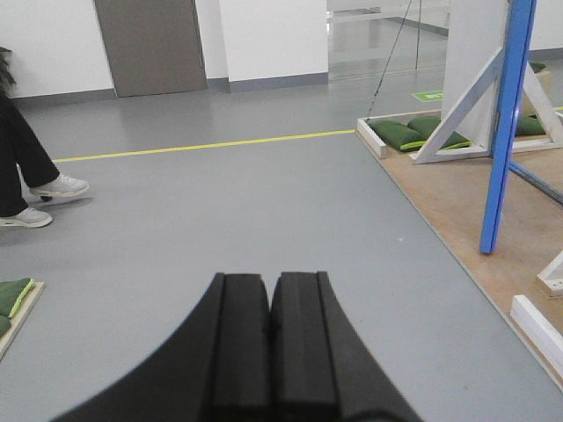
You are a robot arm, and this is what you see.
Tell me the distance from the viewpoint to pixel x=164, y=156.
2.70 meters
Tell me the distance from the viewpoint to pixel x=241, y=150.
2.68 meters
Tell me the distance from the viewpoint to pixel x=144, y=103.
3.97 meters
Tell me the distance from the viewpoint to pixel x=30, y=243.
1.90 meters
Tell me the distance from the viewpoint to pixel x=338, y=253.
1.63 meters
